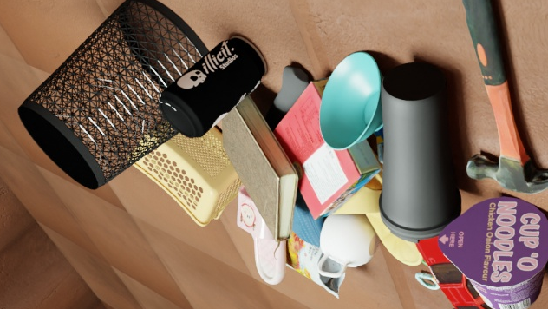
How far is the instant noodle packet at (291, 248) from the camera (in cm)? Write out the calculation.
Edge pixels: (236, 216), (339, 296)
True span across the line of sight ~ 23.2 cm
Apparent span = sqrt((339 - 236)**2 + (296 - 216)**2) = 130 px
Focal length ~ 800 px
Depth = focal length * true span / apparent span = 800 * 23.2 / 130 = 142.8 cm
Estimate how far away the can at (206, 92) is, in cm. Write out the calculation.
Edge pixels: (171, 126), (257, 48)
True span across the line of sight ~ 16.2 cm
Apparent span = sqrt((257 - 171)**2 + (126 - 48)**2) = 116 px
Depth = focal length * true span / apparent span = 800 * 16.2 / 116 = 111.7 cm
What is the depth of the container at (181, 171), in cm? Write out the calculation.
Edge pixels: (167, 141), (233, 200)
True span across the line of sight ~ 15.9 cm
Apparent span = sqrt((233 - 167)**2 + (200 - 141)**2) = 89 px
Depth = focal length * true span / apparent span = 800 * 15.9 / 89 = 142.9 cm
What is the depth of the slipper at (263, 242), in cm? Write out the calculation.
Edge pixels: (239, 187), (280, 283)
True span across the line of sight ~ 17.7 cm
Apparent span = sqrt((280 - 239)**2 + (283 - 187)**2) = 104 px
Depth = focal length * true span / apparent span = 800 * 17.7 / 104 = 136.2 cm
